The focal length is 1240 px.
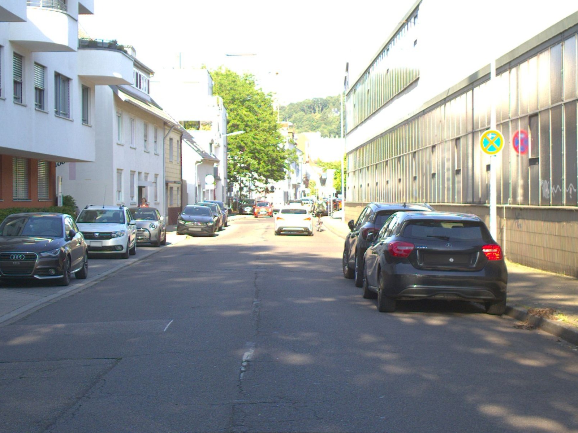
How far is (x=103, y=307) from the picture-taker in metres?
18.2

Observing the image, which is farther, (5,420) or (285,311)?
(285,311)

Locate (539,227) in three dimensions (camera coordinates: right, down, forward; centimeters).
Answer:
(517, 22, 2563)

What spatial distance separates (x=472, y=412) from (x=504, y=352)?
4.05m

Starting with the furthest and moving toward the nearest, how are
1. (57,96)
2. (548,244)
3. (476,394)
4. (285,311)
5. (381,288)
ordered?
1. (57,96)
2. (548,244)
3. (381,288)
4. (285,311)
5. (476,394)

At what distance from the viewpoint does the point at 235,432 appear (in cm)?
819

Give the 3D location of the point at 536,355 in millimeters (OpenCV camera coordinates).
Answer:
(2571, 1444, 12913)

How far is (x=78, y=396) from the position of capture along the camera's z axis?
1009 centimetres

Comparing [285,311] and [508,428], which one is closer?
[508,428]

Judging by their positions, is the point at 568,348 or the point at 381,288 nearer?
the point at 568,348

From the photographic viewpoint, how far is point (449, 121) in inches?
1537

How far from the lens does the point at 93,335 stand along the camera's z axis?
14.4 metres

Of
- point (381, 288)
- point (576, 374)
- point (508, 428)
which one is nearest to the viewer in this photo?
point (508, 428)

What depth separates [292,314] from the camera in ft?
55.0

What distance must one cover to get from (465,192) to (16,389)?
2643 cm

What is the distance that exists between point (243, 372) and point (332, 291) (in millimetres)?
10627

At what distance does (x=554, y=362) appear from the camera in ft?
40.7

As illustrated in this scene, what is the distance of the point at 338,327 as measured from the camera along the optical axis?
15.4m

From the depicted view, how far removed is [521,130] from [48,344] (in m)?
16.7

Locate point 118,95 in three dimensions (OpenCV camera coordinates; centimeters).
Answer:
(-768, -542, 5559)

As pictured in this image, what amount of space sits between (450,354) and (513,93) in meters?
16.8

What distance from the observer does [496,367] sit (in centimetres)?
1198

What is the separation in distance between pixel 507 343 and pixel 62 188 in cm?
3718
